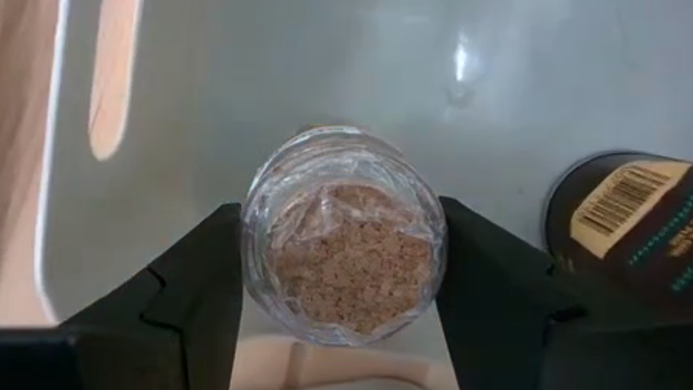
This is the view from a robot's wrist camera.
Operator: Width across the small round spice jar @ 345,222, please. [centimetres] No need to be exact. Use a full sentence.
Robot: The breadth of the small round spice jar @ 345,222 is about 4 cm.
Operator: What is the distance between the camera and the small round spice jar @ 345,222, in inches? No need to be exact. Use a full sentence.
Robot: Relative to the camera, the small round spice jar @ 345,222 sits at a depth of 3 in.
